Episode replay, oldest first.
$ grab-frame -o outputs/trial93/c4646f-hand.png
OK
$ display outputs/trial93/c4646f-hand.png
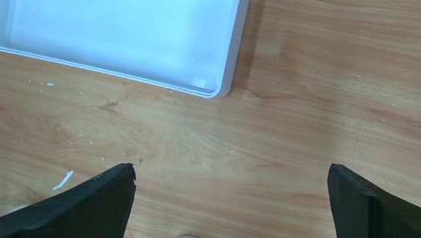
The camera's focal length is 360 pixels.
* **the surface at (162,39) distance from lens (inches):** 14.3
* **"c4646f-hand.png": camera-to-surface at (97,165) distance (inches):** 15.5
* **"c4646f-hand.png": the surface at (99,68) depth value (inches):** 13.5
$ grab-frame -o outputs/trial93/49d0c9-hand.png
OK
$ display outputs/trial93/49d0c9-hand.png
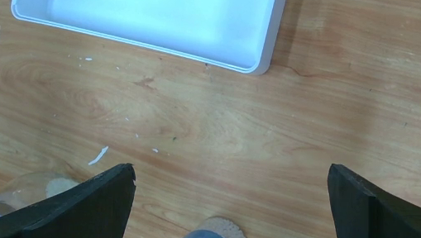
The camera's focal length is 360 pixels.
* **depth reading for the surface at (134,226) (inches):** 15.5
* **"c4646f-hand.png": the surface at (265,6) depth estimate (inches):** 13.3
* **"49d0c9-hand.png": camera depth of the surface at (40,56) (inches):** 16.8
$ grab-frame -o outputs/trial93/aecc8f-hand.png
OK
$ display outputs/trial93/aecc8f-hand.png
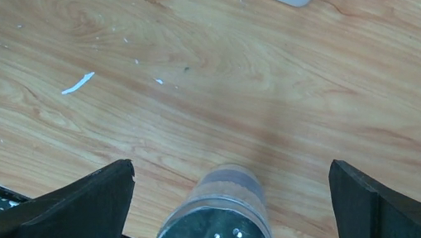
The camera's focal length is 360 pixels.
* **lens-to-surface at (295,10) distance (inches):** 11.9
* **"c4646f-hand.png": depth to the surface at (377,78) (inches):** 12.3
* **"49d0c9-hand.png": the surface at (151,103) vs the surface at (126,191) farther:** surface at (151,103)
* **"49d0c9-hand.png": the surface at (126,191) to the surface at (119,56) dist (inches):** 10.6
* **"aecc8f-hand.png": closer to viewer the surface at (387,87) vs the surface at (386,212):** surface at (386,212)
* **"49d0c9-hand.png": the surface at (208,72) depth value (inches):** 13.8
